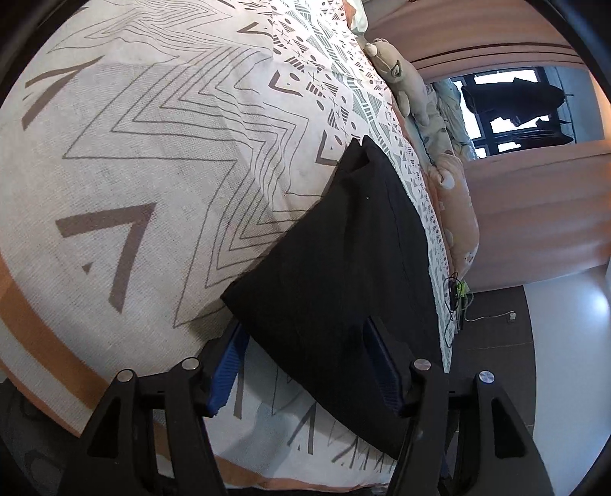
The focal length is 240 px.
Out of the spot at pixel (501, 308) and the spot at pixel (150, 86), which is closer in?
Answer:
spot at pixel (150, 86)
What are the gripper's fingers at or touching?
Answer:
The edge of a black cloth
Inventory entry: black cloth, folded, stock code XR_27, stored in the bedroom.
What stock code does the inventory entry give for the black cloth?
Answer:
The stock code for the black cloth is XR_27.
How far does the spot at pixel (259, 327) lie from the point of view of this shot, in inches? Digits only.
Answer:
3.9
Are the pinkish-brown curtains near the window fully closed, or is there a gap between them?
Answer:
There is a gap between them, with the window showing through.
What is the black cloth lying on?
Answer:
A patterned bedspread
